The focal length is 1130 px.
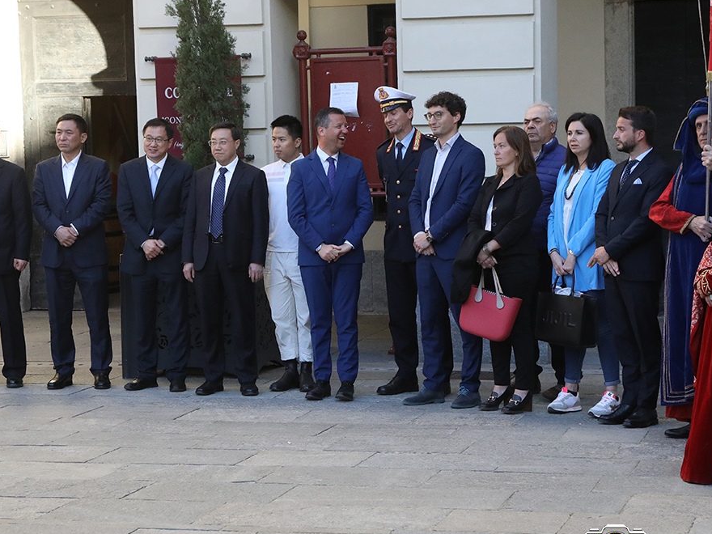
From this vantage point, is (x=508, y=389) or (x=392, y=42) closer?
(x=508, y=389)

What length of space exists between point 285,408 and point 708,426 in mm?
3046

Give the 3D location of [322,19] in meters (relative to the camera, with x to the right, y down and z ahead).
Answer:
(-0.35, -2.62, 11.86)

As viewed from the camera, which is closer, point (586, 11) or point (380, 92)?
point (380, 92)

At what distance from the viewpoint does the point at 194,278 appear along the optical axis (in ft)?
26.3

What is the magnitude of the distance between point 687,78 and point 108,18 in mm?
6334

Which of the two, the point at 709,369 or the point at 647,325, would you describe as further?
the point at 647,325

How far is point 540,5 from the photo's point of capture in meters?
8.92

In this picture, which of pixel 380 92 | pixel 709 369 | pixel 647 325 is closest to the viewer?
pixel 709 369

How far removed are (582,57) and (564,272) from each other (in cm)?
488

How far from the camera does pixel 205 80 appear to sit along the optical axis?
903 cm

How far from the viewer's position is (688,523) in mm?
4771

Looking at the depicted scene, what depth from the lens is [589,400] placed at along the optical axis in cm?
755

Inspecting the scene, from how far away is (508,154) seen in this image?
699 cm

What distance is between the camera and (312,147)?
9574mm

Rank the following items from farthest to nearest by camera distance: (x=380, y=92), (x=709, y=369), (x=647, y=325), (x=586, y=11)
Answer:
1. (x=586, y=11)
2. (x=380, y=92)
3. (x=647, y=325)
4. (x=709, y=369)

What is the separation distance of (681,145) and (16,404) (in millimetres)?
4767

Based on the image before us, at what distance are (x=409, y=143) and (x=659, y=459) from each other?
2.95 m

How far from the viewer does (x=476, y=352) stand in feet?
24.3

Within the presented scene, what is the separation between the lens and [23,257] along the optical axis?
856 centimetres

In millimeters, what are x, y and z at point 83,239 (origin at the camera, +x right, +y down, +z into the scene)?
(-2011, -201, 8366)

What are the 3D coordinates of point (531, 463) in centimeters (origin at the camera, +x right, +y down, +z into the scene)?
(92, 103, 593)

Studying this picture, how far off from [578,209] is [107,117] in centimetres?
774
